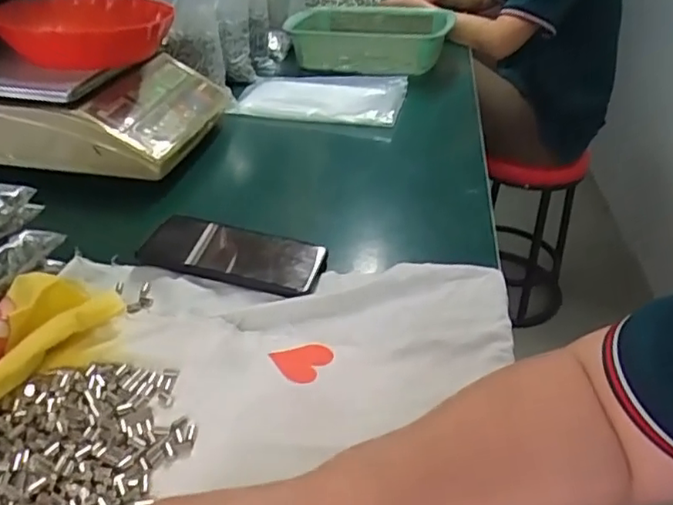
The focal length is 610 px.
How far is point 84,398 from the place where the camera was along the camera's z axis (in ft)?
1.315

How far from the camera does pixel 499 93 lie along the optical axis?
1.331 m

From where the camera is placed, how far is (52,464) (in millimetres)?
353

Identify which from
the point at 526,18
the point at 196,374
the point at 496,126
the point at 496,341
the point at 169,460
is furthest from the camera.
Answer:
the point at 496,126

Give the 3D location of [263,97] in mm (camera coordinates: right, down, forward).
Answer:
(-114, -242, 943)

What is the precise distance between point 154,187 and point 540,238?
1240mm

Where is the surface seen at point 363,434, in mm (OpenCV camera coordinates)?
(18, 119, 397)

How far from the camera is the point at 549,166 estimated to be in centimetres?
144.7

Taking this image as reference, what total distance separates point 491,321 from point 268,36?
0.819 meters

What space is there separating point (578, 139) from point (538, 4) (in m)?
0.363

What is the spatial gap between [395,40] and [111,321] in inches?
29.01

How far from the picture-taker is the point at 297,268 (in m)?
0.546

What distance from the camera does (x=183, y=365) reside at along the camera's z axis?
0.440m

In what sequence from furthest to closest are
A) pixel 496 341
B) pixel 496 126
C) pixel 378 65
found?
pixel 496 126, pixel 378 65, pixel 496 341

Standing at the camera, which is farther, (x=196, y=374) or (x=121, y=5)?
(x=121, y=5)

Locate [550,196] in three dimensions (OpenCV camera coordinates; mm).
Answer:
(561, -146, 1599)

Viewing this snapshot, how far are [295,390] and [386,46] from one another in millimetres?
755

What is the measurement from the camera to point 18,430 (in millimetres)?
369

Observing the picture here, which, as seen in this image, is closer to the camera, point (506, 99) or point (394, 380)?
point (394, 380)

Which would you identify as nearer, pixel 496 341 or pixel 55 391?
pixel 55 391

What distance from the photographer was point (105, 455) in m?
0.364

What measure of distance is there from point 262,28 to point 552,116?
69.9 centimetres

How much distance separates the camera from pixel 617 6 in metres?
1.345
